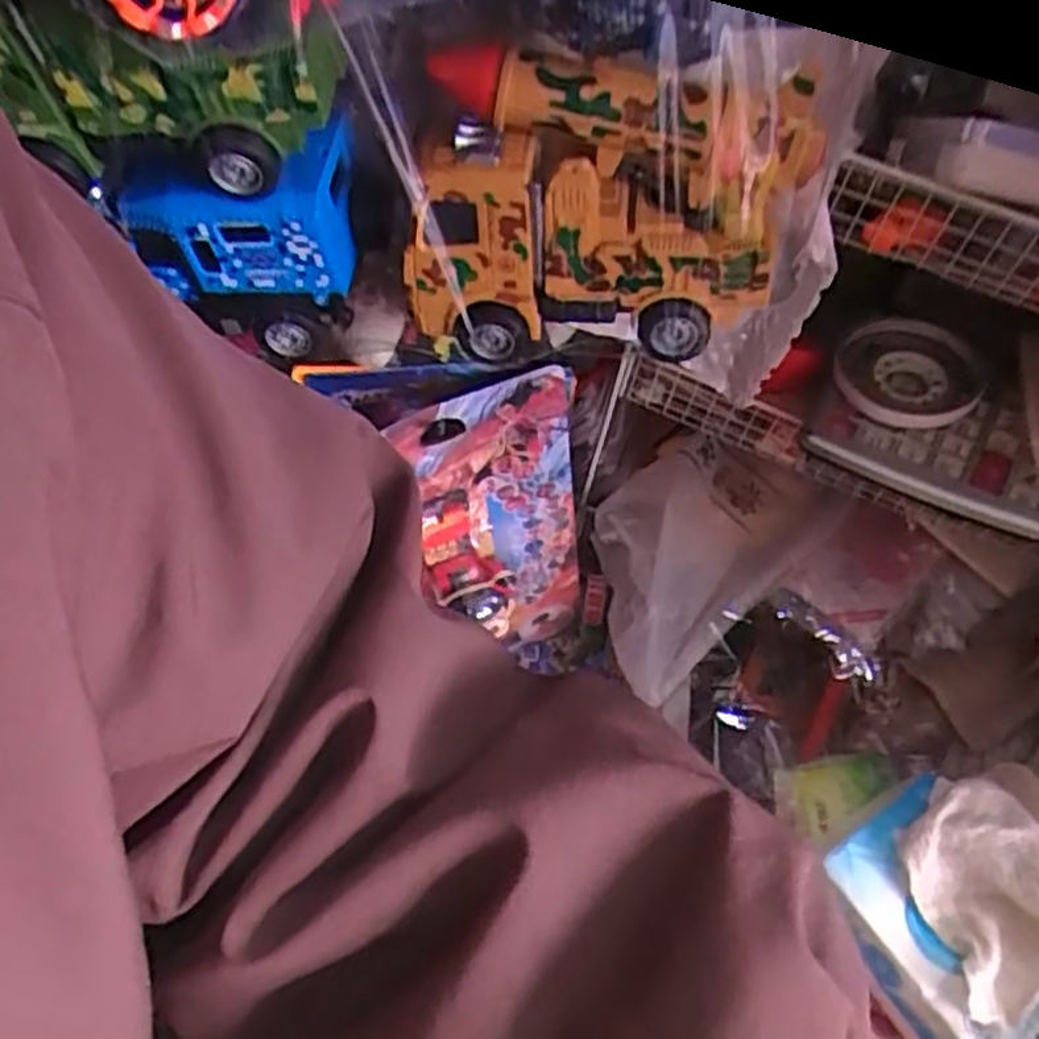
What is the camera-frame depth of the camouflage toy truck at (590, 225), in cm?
34.0
